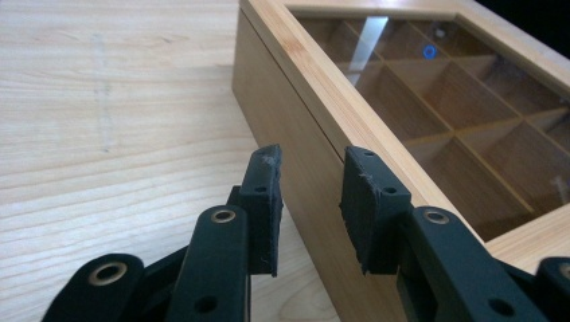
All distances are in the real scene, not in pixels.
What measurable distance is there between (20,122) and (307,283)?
21.7 cm

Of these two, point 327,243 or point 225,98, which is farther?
point 225,98

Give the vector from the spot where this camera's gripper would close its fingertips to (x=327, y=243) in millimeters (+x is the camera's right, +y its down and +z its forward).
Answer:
(13, 37, 42)

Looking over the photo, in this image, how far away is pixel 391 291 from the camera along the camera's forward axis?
0.320ft

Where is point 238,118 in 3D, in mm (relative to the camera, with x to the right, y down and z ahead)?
(-38, -35, 241)

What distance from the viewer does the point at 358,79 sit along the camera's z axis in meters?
0.199

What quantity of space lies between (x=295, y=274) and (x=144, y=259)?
0.273 ft

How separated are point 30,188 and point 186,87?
5.19 inches

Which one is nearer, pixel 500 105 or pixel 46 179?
pixel 46 179

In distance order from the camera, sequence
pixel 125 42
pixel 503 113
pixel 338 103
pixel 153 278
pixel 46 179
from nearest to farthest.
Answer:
pixel 153 278, pixel 338 103, pixel 46 179, pixel 503 113, pixel 125 42

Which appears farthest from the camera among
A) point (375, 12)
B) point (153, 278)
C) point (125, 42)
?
point (125, 42)

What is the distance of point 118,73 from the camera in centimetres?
24.8

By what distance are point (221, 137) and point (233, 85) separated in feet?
0.191

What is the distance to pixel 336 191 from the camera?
12.7 centimetres

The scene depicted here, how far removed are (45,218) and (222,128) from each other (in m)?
0.124

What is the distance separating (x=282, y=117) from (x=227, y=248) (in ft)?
0.417

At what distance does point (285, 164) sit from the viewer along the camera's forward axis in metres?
0.186

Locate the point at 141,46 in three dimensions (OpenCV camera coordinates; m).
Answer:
(-0.138, -0.111, 0.279)

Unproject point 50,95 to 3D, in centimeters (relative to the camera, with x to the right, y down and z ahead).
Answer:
(-17.6, -4.9, 21.7)

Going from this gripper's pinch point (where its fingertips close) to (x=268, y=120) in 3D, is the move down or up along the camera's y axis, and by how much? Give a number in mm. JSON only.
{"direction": "up", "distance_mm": 36}

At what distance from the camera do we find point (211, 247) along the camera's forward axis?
0.198ft

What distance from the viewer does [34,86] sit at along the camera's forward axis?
8.62 inches

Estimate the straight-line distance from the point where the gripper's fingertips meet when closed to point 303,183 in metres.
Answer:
0.056

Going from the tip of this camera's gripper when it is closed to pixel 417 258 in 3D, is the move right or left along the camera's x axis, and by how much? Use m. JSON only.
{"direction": "right", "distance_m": 0.021}

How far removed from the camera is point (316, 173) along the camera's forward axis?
0.150 m

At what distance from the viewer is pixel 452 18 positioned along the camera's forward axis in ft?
0.919
